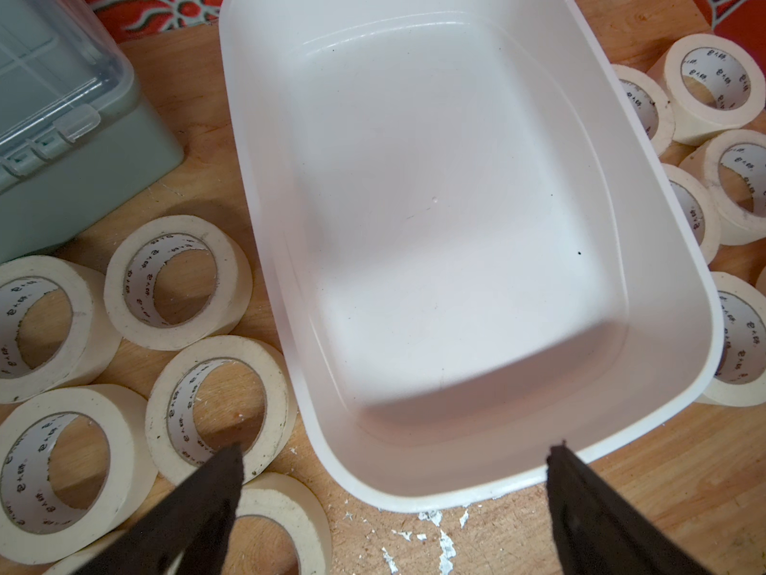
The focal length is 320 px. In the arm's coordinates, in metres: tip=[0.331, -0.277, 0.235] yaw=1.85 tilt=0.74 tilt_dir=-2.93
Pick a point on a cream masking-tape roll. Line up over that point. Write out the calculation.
Cream masking-tape roll: pixel (13, 290)
Going straight down, the gripper lands at: (375, 401)
Offset right in the picture ≈ -0.326 m
Offset up in the picture ≈ 0.090 m
Picture right, in the arm's axes = (cos(yaw), sin(yaw)) = (cos(1.85), sin(1.85)) = (-0.276, 0.961)
Picture up, in the arm's axes = (-sin(yaw), cos(yaw)) = (-0.961, -0.276)
Move = offset right × picture right + offset up × picture up = -0.326 × (-0.276, 0.961) + 0.090 × (-0.961, -0.276) = (0.003, -0.338) m
Target = tip + move = (0.331, -0.277) + (0.003, -0.338) = (0.334, -0.615) m
Length of the move = √(0.003² + (-0.338)²) = 0.338 m
Lined up before moving (within 0.02 m)? 0.338 ≥ 0.02, so no
